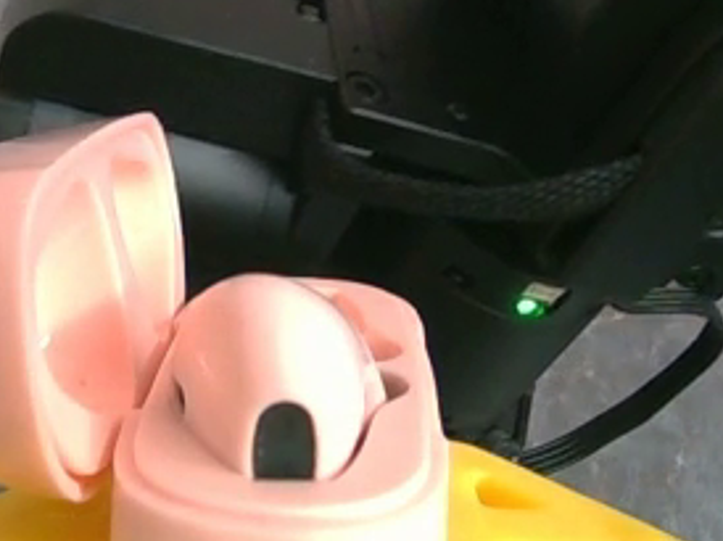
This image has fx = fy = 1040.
the seated earbud at (275, 376) grasp width: 0.5 inches
the lid at (30, 265) z-depth: 2.7 inches
